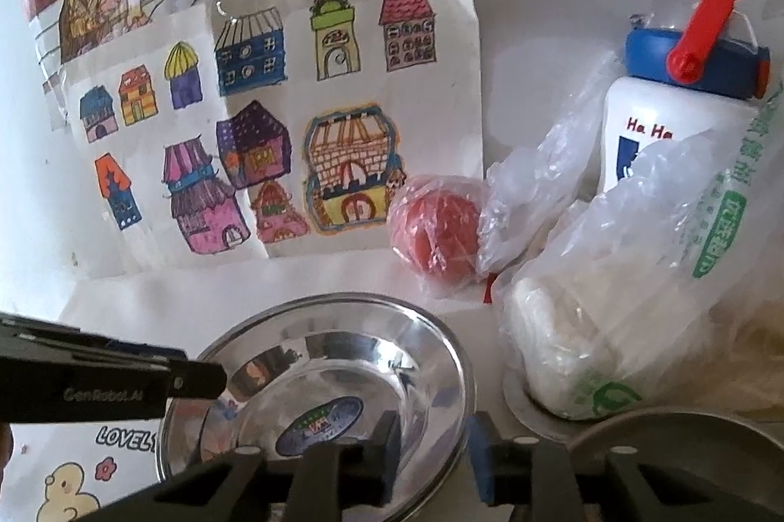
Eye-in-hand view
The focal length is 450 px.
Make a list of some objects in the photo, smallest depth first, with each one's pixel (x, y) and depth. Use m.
clear plastic bag: [528, 191], 0.272 m
children's house drawing: [250, 52], 0.276 m
clear plastic bag: [433, 222], 0.276 m
children's house drawing: [181, 70], 0.278 m
children's house drawing: [137, 96], 0.289 m
children's house drawing: [97, 117], 0.296 m
children's house drawing: [254, 148], 0.324 m
children's house drawing: [356, 168], 0.336 m
children's house drawing: [114, 185], 0.343 m
children's house drawing: [205, 209], 0.362 m
children's house drawing: [278, 220], 0.362 m

